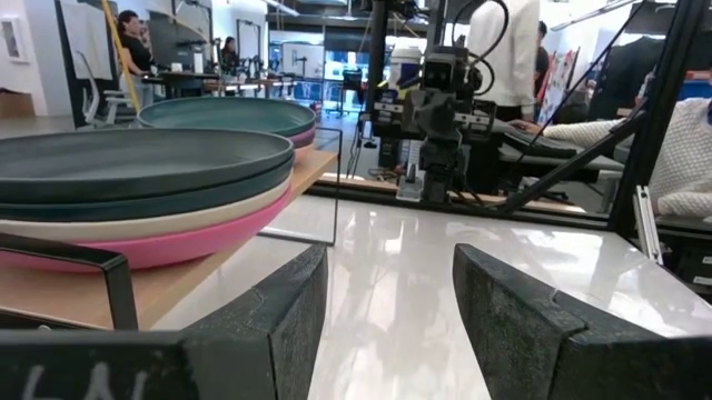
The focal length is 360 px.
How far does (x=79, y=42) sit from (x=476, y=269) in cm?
610.6

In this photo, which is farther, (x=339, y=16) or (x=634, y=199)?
(x=339, y=16)

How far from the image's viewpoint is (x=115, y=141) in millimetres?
299

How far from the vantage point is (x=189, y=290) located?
0.203 metres

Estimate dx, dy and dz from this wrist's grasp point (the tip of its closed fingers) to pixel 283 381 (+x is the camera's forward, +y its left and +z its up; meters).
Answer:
(-0.043, 0.024, -0.014)

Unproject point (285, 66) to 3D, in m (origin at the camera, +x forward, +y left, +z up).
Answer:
(4.474, 0.915, 1.719)

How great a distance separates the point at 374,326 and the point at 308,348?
1.106 feet

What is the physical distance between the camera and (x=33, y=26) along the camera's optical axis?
4514 mm

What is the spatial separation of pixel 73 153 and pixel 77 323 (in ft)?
0.606

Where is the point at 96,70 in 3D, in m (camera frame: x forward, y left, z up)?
(4.658, 3.434, 1.747)

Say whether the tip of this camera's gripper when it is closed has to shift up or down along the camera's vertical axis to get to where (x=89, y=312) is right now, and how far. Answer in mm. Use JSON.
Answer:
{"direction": "down", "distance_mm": 30}

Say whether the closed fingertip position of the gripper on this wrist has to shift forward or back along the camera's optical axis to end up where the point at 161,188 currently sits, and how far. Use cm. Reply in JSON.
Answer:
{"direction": "forward", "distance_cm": 6.2}

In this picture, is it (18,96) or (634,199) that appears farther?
(18,96)

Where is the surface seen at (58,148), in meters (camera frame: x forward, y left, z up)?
(0.273, 0.230, 0.043)

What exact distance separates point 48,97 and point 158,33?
2130mm

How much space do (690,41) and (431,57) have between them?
46.6 cm

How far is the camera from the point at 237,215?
20.9cm

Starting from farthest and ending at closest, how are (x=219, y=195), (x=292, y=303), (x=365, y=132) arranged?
(x=365, y=132) > (x=219, y=195) > (x=292, y=303)

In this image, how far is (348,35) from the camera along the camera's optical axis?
434.0 centimetres

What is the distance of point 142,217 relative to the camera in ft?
0.563

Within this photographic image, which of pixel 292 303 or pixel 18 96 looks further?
pixel 18 96

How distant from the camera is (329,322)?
1.319 feet

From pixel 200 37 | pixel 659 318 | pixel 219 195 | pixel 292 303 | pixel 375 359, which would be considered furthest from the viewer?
pixel 200 37

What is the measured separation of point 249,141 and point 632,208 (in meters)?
0.741

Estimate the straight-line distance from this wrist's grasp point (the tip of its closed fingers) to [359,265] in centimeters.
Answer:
42.5

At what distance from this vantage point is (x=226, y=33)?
4.435 meters

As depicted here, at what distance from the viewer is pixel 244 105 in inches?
18.54
